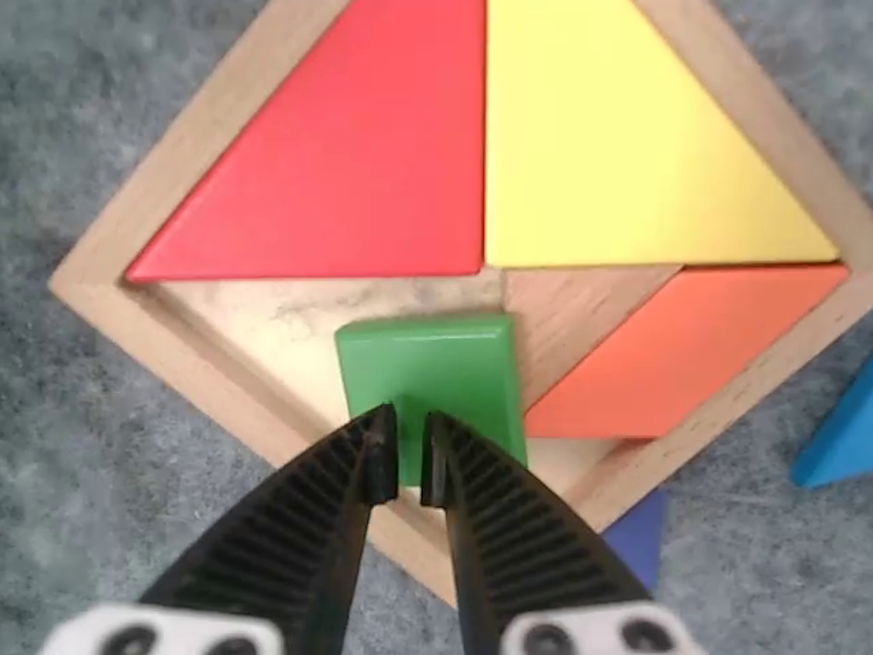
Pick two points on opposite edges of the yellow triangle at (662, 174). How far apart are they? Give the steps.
True span ≈ 4.0 cm
Opposite edges: (662, 37), (662, 262)
Span in the image = 262 − 37 = 225 px
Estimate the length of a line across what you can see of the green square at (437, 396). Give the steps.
True span ≈ 3.6 cm
Opposite edges: (348, 408), (519, 386)
Span in the image = √((519 − 348)² + (408 − 386)²) = 172 px
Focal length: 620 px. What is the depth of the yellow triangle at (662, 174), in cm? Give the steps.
Depth = focal length × true span ÷ span in the image = 620 × 4.0 ÷ 225 = 11.0 cm
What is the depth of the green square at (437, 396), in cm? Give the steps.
Depth = focal length × true span ÷ span in the image = 620 × 3.6 ÷ 172 = 13.0 cm
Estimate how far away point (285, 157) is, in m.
0.114
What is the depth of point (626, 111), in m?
0.113
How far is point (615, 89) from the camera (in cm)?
11.2
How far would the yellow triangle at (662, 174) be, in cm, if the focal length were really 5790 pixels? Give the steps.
Depth = focal length × true span ÷ span in the image = 5790 × 4.0 ÷ 225 = 102.9 cm
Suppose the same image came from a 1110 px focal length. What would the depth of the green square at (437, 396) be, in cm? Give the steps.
Depth = focal length × true span ÷ span in the image = 1110 × 3.6 ÷ 172 = 23.2 cm
